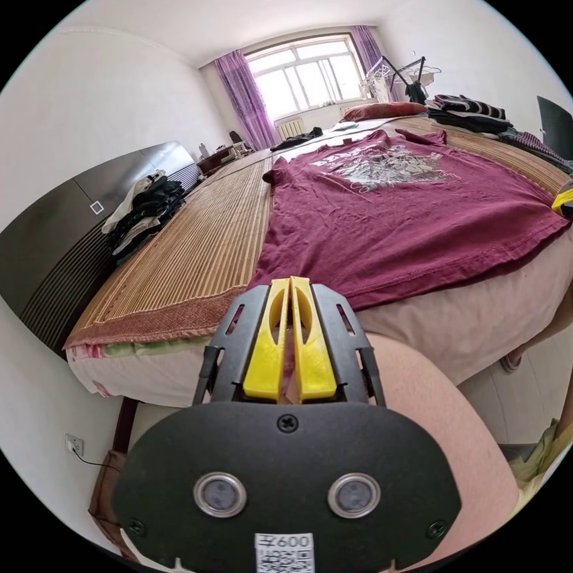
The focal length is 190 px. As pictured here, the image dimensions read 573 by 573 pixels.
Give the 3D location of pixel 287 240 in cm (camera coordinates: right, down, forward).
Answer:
(0.1, -8.4, 33.4)

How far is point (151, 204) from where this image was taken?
0.732 meters

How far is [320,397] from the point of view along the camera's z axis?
64mm

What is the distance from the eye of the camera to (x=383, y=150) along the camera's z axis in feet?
1.701

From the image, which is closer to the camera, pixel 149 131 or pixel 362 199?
pixel 362 199

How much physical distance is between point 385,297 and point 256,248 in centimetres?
25.2

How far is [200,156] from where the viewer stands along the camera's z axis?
225.8 cm

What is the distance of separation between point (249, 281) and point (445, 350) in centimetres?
27.2

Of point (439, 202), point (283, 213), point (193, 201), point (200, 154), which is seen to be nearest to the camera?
point (439, 202)

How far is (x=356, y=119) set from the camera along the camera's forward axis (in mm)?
1199

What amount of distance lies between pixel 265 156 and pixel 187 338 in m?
1.368

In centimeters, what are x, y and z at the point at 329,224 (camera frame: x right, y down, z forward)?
(7.7, -10.9, 32.0)

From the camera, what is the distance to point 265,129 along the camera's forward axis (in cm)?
331.5

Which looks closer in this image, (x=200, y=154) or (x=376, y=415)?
(x=376, y=415)

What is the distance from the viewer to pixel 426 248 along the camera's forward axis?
0.682ft

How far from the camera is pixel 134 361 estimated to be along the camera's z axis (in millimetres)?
283

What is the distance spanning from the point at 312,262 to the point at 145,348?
1.087 ft

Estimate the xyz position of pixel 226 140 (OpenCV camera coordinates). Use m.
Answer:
(-1.315, -3.160, 3.234)

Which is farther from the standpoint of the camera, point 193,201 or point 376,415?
point 193,201

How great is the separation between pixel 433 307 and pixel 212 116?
15.141ft

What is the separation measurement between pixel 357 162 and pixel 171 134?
2.593 meters

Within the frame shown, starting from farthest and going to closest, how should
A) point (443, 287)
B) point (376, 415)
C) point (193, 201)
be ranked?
point (193, 201), point (443, 287), point (376, 415)

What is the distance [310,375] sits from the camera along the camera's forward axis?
6.9 cm
